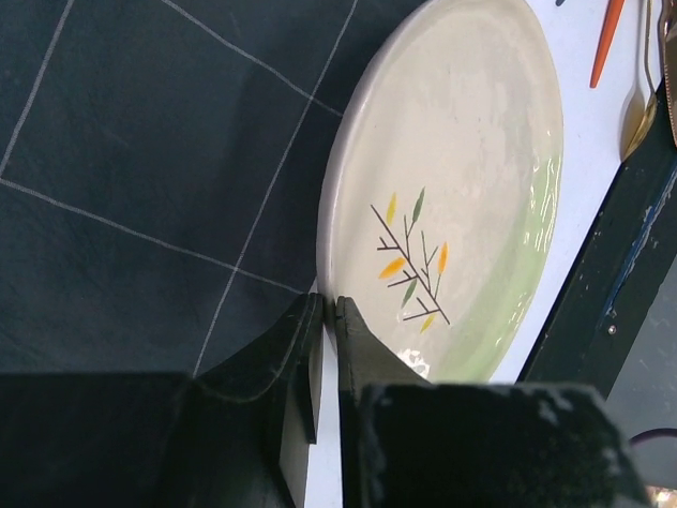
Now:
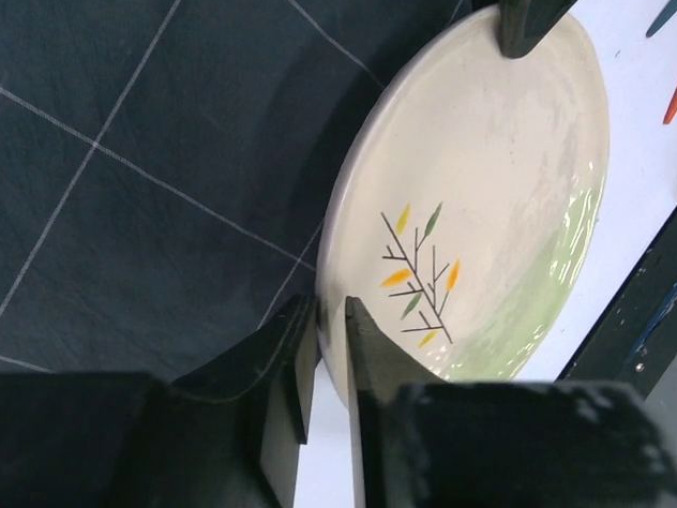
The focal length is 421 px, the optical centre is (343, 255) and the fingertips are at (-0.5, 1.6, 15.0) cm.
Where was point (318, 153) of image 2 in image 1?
[238, 160]
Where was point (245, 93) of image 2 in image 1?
[150, 109]
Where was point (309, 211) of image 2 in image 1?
[239, 219]
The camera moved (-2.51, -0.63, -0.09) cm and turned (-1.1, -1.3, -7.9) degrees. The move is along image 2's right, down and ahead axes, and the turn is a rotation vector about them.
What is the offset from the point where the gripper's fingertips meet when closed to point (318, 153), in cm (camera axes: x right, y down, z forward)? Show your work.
Match in image 1: (238, 160)
Lens distortion: small
Corrected for the turn = (238, 160) rotated by (1.1, 1.3, 7.9) degrees = (262, 139)
Parallax in x = 262 - 318 = -56 px
Pixels from centre = 262 - 343 = -81 px
Depth = (focal length * move right - pixels from centre * move ahead) / parallax = (421 * (-2.51) - (-81) * (-0.09)) / (-56) = (-1056.71 - 7.29) / (-56) = -1064 / (-56) = 19.0 cm
Right of the camera = (x - centre x) * depth / focal length = (318 - 343) * 19.0 / 421 = -1.1 cm
Down from the camera = (y - centre y) * depth / focal length = (153 - 255) * 19.0 / 421 = -4.6 cm
Offset = (right, down, depth) - fingertips = (-1.1, -4.6, 19.0) - (-0.5, 1.6, 15.0) = (-0.6, -6.2, 4.0) cm
Is that point where the fingertips would close? no
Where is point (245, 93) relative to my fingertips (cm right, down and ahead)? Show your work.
Match in image 1: (150, 109)
Lens distortion: small
Corrected for the turn = (150, 109) rotated by (1.1, 1.3, 7.9) degrees = (182, 77)
Parallax in x = 182 - 245 = -63 px
Pixels from centre = 182 - 343 = -161 px
Depth = (focal length * move right - pixels from centre * move ahead) / parallax = (421 * (-2.51) - (-161) * (-0.09)) / (-63) = (-1056.71 - 14.49) / (-63) = -1071.2 / (-63) = 17.0 cm
Right of the camera = (x - centre x) * depth / focal length = (245 - 343) * 17.0 / 421 = -4.0 cm
Down from the camera = (y - centre y) * depth / focal length = (93 - 255) * 17.0 / 421 = -6.5 cm
Offset = (right, down, depth) - fingertips = (-4.0, -6.5, 17.0) - (-0.5, 1.6, 15.0) = (-3.5, -8.1, 2.0) cm
Is that point where the fingertips would close? no
